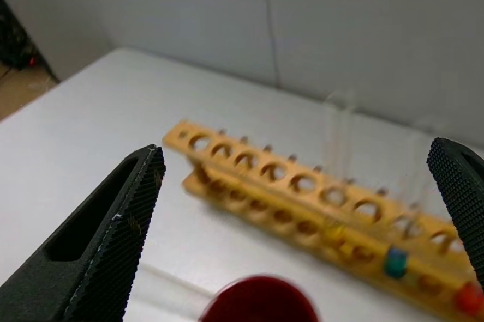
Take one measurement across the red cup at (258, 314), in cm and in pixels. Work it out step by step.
Real size ≈ 7.4 cm
Opposite edges: (202, 314), (316, 315)
Size in the image = √((316 - 202)² + (315 - 314)²) = 114 px
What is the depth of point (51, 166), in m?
0.492
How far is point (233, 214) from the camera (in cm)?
39.1
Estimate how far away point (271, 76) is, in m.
0.539
